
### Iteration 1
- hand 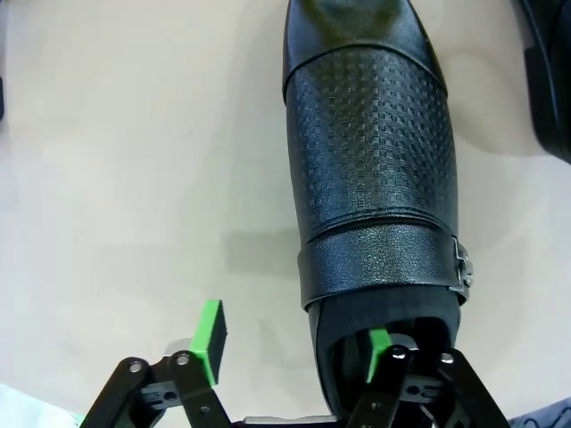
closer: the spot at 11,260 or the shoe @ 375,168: The shoe @ 375,168.
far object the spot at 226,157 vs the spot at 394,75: The spot at 226,157.
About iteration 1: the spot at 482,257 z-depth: 19 cm.

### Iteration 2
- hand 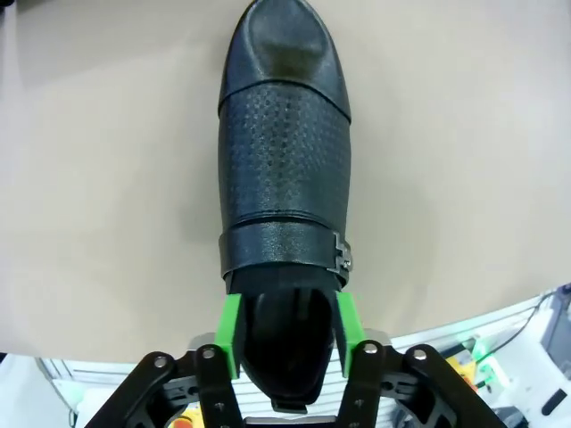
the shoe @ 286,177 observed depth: 16 cm.
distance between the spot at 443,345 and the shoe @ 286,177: 53 cm.

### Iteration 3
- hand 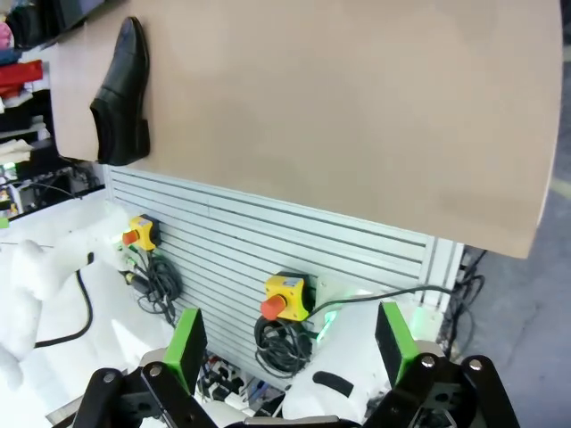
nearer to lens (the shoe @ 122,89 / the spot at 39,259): The shoe @ 122,89.
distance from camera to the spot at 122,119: 49 cm.

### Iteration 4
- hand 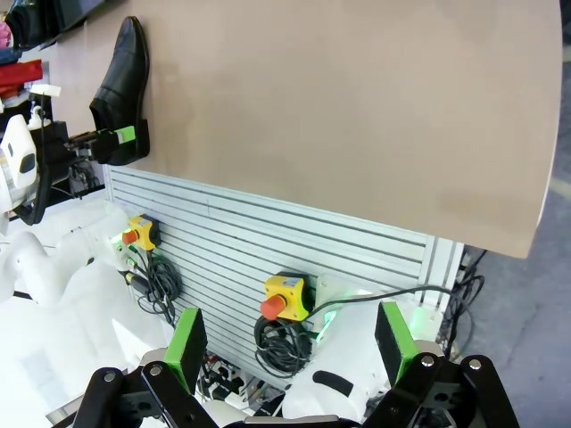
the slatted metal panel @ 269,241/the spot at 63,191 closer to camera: The slatted metal panel @ 269,241.
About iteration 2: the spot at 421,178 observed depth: 25 cm.
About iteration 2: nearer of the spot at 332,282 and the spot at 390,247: The spot at 332,282.

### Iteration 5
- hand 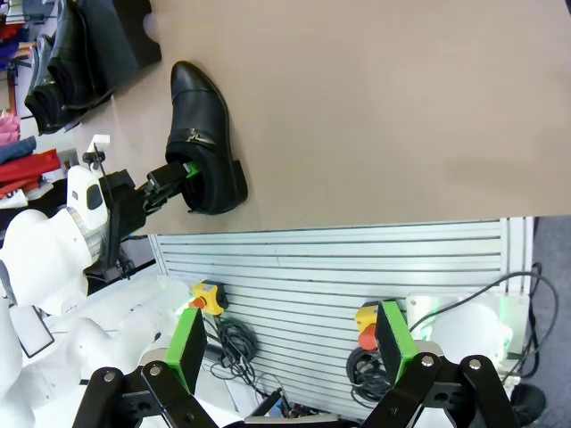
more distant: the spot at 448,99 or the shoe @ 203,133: The shoe @ 203,133.
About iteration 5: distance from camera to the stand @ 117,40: 49 cm.
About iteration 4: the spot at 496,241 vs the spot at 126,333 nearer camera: The spot at 496,241.
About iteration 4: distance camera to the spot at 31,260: 67 cm.
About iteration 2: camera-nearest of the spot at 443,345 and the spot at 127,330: The spot at 127,330.
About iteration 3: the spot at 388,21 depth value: 28 cm.
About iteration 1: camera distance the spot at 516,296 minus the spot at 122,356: -5 cm.
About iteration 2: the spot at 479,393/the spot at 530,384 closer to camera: The spot at 530,384.
